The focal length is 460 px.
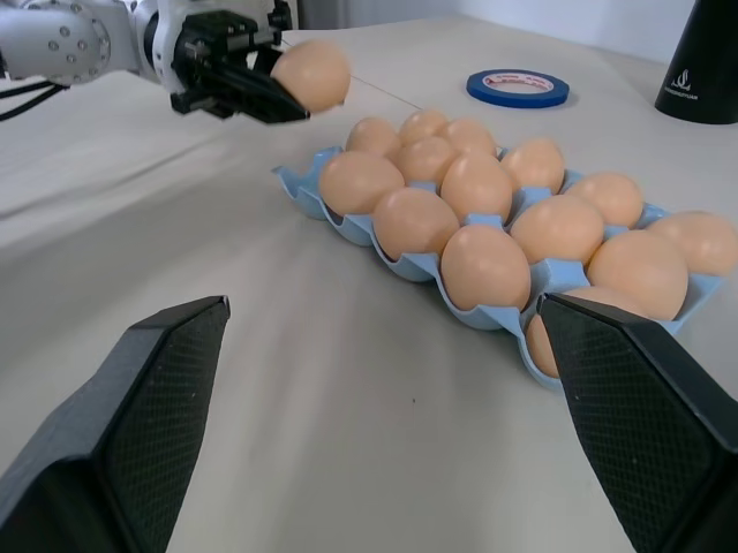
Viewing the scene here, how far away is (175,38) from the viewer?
277 millimetres

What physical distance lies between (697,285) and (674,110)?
0.362 meters

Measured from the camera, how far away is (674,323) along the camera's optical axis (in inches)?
8.14

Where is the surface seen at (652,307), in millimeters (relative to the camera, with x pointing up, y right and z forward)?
(-16, 132, 206)

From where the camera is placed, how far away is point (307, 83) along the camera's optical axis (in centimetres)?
27.6

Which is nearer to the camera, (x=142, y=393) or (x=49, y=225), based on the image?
(x=142, y=393)

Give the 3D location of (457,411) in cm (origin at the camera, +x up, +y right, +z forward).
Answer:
(-6.0, 4.1, 19.6)

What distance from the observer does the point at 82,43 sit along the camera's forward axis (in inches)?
11.12

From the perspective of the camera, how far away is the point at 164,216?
323mm

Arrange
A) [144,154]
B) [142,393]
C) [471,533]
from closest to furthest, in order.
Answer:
1. [142,393]
2. [471,533]
3. [144,154]

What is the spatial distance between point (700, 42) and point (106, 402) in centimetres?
59.2

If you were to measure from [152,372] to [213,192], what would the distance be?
0.304 meters

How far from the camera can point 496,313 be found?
204mm

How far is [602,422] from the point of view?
0.078 m

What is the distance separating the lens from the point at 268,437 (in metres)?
0.186

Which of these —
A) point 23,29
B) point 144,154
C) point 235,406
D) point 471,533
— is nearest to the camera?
point 471,533

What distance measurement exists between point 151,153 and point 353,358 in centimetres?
29.8

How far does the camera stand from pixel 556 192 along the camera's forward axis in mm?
293

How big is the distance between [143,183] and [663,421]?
0.379 m

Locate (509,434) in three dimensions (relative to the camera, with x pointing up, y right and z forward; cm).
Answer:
(-6.7, 6.1, 18.7)

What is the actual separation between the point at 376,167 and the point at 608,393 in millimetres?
214

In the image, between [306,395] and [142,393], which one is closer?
[142,393]

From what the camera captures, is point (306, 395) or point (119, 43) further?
point (119, 43)
